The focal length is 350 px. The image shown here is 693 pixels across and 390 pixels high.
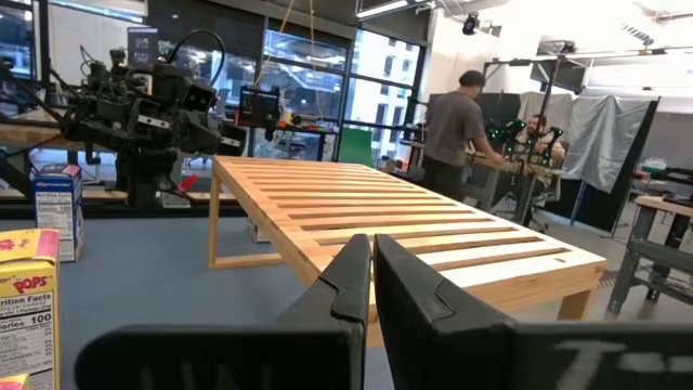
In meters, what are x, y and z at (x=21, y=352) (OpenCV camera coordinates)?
(-0.236, 0.117, 0.257)

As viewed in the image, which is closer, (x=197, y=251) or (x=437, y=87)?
(x=197, y=251)

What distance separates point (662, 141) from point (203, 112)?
4.605m

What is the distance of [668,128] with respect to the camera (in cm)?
353.9

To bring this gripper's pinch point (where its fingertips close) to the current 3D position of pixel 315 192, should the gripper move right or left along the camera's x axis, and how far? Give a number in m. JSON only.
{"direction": "left", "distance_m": 0.041}

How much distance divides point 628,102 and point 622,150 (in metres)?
0.460

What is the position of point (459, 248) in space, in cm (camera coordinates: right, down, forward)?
(9.1, 4.3, 27.9)

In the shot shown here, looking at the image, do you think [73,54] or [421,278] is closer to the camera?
[421,278]

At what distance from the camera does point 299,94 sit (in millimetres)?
4260

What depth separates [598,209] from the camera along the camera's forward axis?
11.891 ft

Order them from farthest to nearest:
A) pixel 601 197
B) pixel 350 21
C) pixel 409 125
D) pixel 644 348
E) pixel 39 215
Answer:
pixel 409 125, pixel 350 21, pixel 601 197, pixel 39 215, pixel 644 348

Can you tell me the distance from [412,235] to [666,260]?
3032 mm

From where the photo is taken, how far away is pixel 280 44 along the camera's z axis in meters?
4.041

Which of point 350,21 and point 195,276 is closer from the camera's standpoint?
point 195,276

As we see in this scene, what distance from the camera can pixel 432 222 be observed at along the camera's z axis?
12.94 inches

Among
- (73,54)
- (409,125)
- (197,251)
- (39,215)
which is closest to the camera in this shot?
(39,215)

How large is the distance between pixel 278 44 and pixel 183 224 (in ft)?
12.529

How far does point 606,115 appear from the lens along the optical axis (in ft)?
11.435

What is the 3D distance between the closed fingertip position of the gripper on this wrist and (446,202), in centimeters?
33.4

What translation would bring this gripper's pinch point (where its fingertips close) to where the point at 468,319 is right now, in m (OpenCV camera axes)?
(0.010, 0.002, -0.051)

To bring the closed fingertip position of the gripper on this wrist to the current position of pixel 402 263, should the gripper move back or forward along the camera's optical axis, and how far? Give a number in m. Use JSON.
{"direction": "back", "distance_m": 0.025}

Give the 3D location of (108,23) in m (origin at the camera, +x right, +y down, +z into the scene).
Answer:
(-2.057, -1.488, 3.054)

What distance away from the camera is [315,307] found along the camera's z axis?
63 mm

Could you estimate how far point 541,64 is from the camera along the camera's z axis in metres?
4.044

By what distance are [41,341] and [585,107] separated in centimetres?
443.8

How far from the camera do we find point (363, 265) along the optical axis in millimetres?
82

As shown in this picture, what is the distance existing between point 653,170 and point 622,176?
27.1cm
